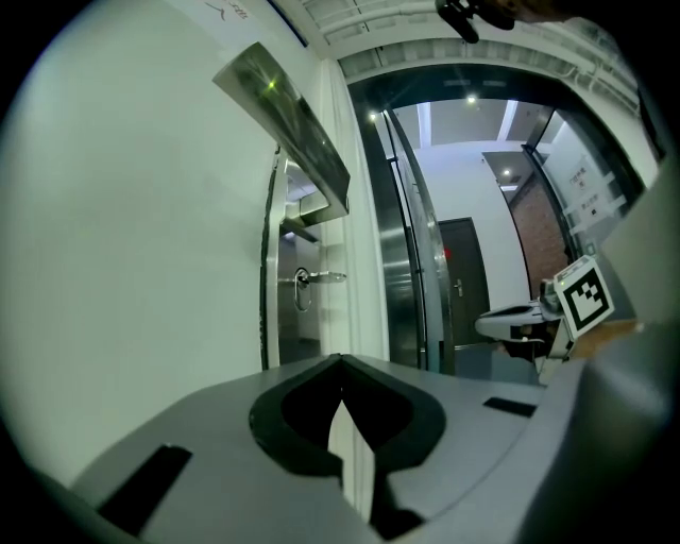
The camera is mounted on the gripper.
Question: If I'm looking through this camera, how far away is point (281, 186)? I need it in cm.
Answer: 13.1 cm

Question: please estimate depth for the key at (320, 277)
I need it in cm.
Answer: 14.4 cm

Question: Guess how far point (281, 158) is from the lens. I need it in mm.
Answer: 137 mm

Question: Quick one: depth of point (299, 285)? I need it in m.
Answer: 0.135 m

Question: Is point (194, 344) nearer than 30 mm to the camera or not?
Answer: No

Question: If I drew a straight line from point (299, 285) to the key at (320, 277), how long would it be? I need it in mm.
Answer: 21 mm

